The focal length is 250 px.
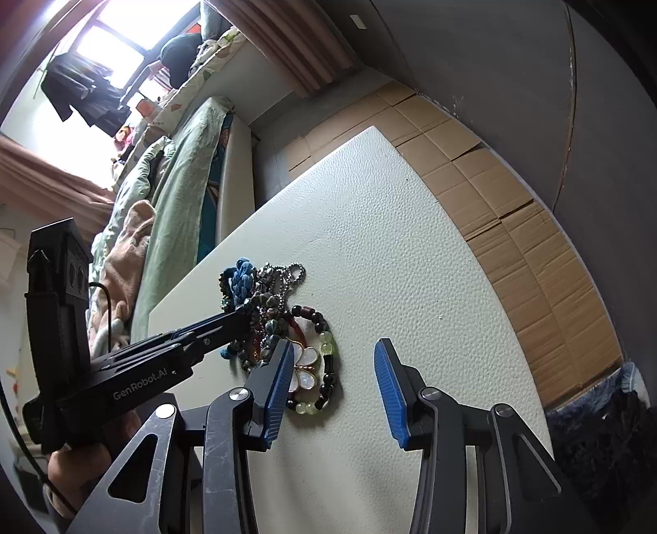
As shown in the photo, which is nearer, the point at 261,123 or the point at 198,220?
the point at 198,220

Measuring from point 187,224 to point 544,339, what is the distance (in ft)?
2.851

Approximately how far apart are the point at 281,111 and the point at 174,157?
3.019 feet

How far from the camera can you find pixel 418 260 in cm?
13.8

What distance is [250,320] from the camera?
188 mm

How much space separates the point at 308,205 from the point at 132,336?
1.523 feet

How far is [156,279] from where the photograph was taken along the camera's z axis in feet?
1.357

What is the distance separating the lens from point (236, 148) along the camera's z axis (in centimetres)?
100.6

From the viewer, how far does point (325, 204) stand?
7.75 inches

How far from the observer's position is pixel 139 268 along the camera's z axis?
1.473ft

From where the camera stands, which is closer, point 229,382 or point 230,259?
point 229,382

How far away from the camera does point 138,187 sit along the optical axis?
628 millimetres

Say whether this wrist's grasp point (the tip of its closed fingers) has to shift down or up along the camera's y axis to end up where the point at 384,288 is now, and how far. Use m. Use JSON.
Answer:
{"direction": "up", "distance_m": 0.033}

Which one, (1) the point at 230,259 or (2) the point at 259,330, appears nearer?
(2) the point at 259,330

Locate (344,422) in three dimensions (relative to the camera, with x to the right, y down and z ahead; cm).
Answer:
(0.7, 8.2, 13.2)

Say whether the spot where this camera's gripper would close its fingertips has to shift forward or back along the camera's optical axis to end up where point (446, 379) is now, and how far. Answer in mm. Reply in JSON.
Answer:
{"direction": "back", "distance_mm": 20}

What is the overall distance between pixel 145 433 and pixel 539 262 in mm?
654

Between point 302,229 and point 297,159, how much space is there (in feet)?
3.321

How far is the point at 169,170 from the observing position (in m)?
0.711

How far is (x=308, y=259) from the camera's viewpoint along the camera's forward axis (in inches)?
7.42

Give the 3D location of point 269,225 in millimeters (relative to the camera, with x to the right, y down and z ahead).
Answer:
(-59, -54, 230)

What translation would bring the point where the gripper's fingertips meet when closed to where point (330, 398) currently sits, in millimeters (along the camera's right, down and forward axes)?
(-2, 34, 13)

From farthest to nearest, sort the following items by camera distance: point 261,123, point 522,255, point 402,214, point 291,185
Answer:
point 261,123, point 522,255, point 291,185, point 402,214

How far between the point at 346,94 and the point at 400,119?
1.640 ft

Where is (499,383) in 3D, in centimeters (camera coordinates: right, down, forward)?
(7.9, 4.7, 9.3)

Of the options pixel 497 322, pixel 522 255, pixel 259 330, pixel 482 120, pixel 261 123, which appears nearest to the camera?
pixel 497 322

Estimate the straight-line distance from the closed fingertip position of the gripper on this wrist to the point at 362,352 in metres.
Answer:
0.021
